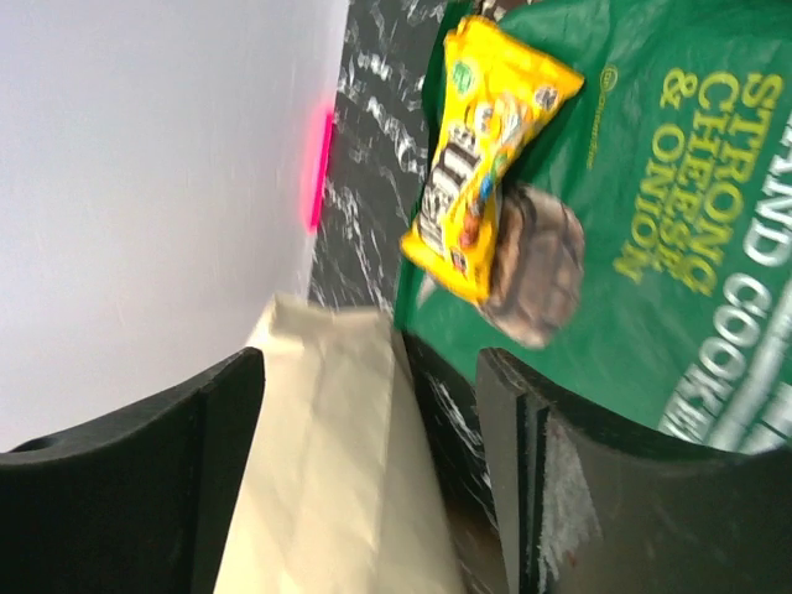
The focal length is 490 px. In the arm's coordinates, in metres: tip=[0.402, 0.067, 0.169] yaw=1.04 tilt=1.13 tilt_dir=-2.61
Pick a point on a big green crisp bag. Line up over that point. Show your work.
Big green crisp bag: pixel (645, 296)
Going straight down, the gripper lands at: (599, 294)
Error right in the picture ≈ 0.020 m
Error up in the picture ≈ 0.006 m
Picture right, in the arm's axes = (cos(yaw), sin(yaw)) = (cos(1.04), sin(1.04)) = (0.506, 0.862)
Picture up, in the arm's axes = (-sin(yaw), cos(yaw)) = (-0.862, 0.506)
Move = error right × picture right + error up × picture up = 0.020 × (0.506, 0.862) + 0.006 × (-0.862, 0.506) = (0.005, 0.020) m
Target = tip + move = (0.402, 0.067) + (0.005, 0.020) = (0.407, 0.087) m
Distance to move = √(0.005² + 0.020²) = 0.021 m
Lined up already (within 0.02 m)? 0.021 ≥ 0.02, so no
